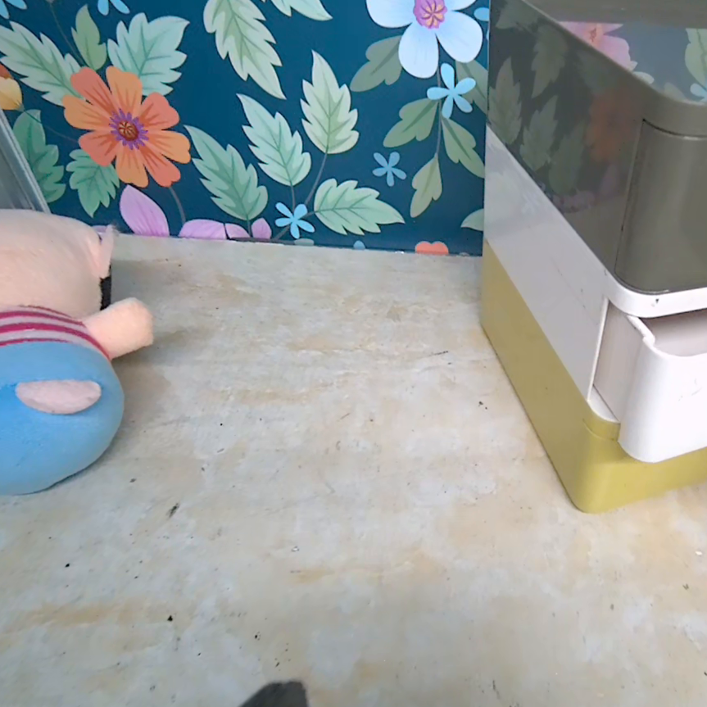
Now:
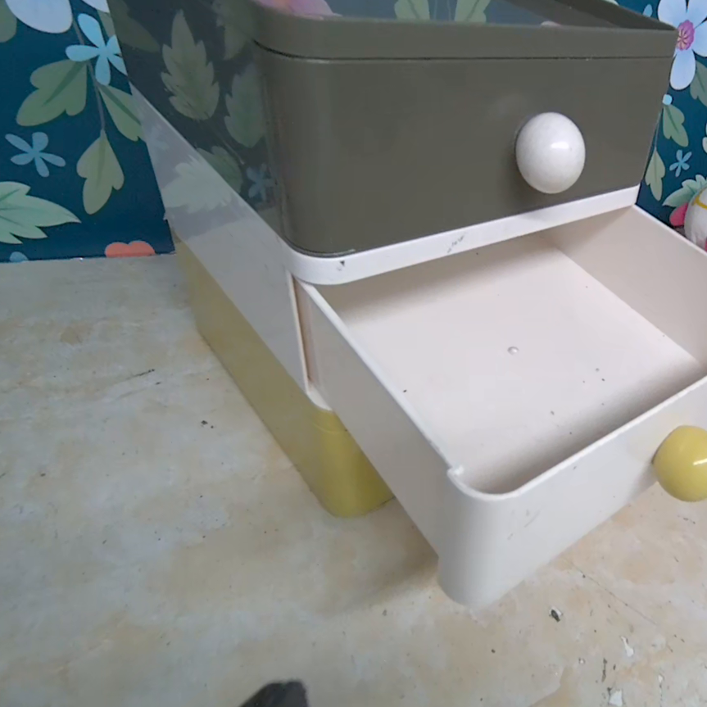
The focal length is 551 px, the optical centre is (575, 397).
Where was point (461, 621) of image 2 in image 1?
[678, 636]
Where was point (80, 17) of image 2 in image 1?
[442, 66]
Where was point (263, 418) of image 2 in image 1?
[528, 409]
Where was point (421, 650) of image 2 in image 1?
[641, 650]
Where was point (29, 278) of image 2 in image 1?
[368, 263]
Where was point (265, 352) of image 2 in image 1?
[553, 357]
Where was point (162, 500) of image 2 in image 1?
[450, 461]
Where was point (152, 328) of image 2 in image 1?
[449, 316]
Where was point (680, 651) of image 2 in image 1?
out of view
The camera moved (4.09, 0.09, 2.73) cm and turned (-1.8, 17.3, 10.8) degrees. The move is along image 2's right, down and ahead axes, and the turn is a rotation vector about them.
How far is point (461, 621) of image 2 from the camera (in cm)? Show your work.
Same point in image 1: (678, 636)
Lens distortion: small, but non-square pixels can throw off triangulation
Depth ≈ 26.6 cm
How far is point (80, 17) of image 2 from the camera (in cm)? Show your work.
Same point in image 1: (442, 66)
Lens distortion: small, but non-square pixels can throw off triangulation
Depth ≈ 35.8 cm
